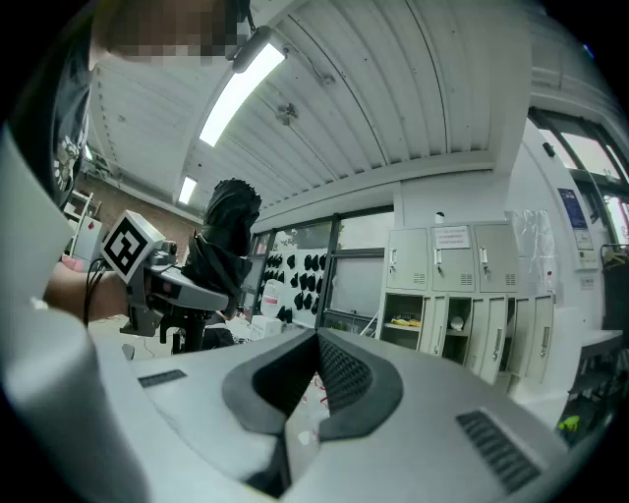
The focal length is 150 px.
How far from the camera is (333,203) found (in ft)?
7.270

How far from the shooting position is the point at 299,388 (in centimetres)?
8.0

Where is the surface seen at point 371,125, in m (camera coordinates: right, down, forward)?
(0.568, -1.325, 1.203)

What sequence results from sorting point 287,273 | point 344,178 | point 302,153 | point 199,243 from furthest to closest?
point 287,273
point 344,178
point 302,153
point 199,243

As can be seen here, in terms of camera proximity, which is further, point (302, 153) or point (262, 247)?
point (262, 247)

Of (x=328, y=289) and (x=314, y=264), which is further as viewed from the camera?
(x=314, y=264)

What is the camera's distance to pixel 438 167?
1.242m

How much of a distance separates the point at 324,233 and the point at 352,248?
60.4 centimetres

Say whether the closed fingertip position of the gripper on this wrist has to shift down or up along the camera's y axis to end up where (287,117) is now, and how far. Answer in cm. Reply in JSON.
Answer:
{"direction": "up", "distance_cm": 113.7}

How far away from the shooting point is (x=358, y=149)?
61.21 inches

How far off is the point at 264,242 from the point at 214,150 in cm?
230.4

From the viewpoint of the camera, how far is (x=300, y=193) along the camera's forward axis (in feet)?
8.423

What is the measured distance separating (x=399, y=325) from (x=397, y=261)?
17.35 inches

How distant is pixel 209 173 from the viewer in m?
2.217

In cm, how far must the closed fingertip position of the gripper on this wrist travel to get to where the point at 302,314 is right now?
235.7

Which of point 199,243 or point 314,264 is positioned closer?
point 199,243

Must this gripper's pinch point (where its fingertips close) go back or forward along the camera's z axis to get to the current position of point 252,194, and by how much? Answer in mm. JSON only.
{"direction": "forward", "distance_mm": 109}

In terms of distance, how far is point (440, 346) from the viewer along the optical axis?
0.487m

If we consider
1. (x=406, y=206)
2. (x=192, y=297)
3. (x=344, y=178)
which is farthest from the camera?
(x=344, y=178)

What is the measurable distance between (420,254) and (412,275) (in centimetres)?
14.9

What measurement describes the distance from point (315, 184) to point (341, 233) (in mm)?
898

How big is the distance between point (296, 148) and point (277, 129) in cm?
34.4

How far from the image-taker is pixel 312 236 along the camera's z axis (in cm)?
268.2

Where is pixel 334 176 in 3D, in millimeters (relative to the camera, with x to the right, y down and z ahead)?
(259, -1128, 2024)

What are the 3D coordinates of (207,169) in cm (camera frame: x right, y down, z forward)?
(-195.9, -151.1, 211.2)

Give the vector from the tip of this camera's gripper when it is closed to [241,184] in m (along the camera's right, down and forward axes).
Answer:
(-0.111, -0.161, 0.099)

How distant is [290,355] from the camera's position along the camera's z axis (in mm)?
76
